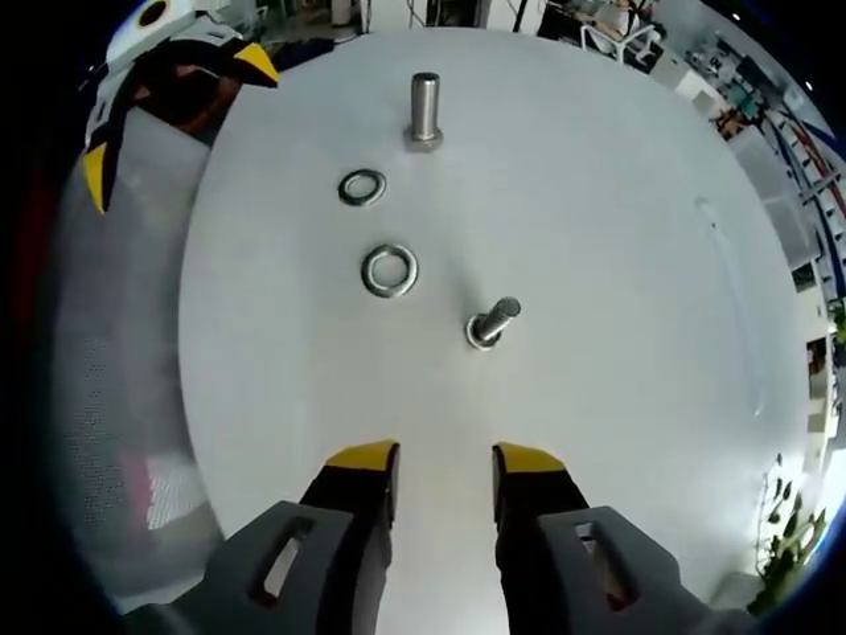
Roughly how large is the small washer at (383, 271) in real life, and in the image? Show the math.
Actual size: about 3.3 cm
Opposite edges: (363, 276), (416, 265)
Size in the image = sqrt((416 - 363)^2 + (276 - 265)^2) = 54 px
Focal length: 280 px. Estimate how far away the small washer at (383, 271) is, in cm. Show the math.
Distance from the camera = focal length * actual size / size in the image = 280 * 3.3 / 54 = 17.1 cm
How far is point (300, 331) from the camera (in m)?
0.156
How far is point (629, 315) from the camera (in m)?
0.169
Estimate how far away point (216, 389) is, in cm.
14.5
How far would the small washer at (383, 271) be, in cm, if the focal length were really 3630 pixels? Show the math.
Distance from the camera = focal length * actual size / size in the image = 3630 * 3.3 / 54 = 221.8 cm
